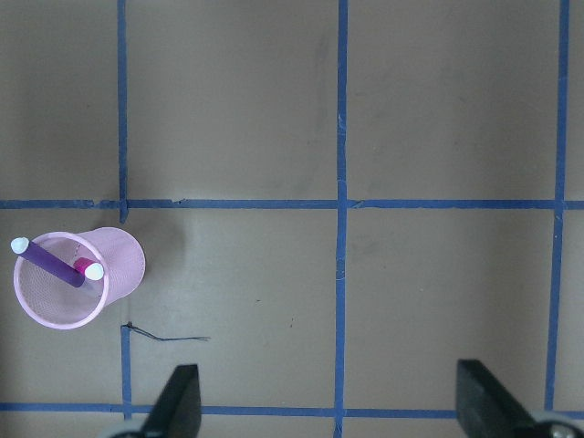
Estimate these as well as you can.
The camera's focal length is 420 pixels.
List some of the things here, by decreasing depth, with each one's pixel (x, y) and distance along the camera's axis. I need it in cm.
1. pink mesh pencil cup: [50, 301], 41.6 cm
2. pink marker: [90, 269], 38.0 cm
3. purple marker: [22, 246], 33.9 cm

